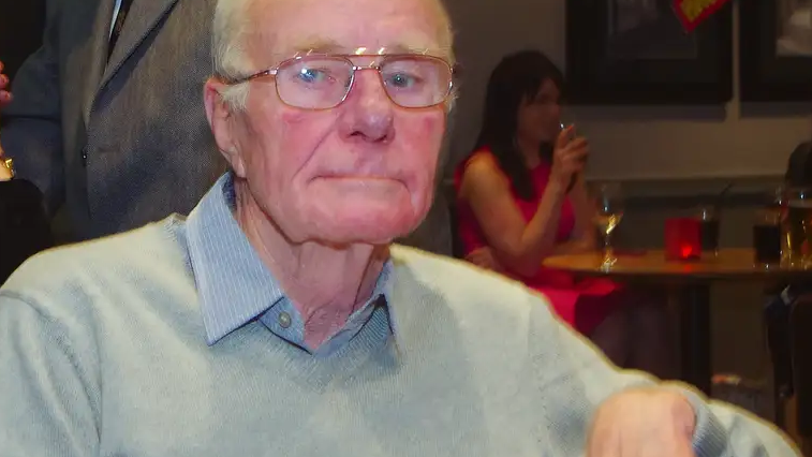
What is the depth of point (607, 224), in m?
5.246
